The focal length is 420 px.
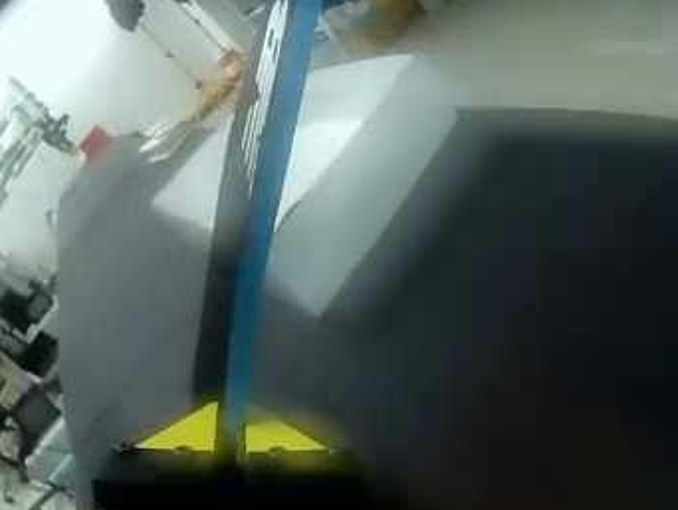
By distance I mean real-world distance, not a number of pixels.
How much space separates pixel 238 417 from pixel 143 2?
4854mm

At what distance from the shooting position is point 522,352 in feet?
0.876

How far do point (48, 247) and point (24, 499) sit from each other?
8.771 ft

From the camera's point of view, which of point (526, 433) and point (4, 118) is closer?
point (526, 433)

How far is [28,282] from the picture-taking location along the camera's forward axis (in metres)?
2.902

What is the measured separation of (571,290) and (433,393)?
0.125 metres

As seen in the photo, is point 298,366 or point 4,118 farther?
point 4,118

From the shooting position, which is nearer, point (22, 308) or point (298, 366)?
point (298, 366)

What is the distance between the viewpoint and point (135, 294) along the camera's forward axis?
0.691 m

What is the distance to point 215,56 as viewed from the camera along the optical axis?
4403mm

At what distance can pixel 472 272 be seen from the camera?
1.097 ft

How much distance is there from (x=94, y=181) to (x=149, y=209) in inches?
59.86

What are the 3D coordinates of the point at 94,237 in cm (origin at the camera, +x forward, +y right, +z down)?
(121.0, -79.8, -6.0)

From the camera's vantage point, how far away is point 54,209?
3516 mm

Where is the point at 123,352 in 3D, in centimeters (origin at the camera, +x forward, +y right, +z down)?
(57.9, -32.9, 15.5)

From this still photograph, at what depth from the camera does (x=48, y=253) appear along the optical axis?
11.543 ft

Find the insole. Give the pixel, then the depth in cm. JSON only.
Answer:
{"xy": [262, 187], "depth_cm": 9.5}

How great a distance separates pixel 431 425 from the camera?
0.885 ft
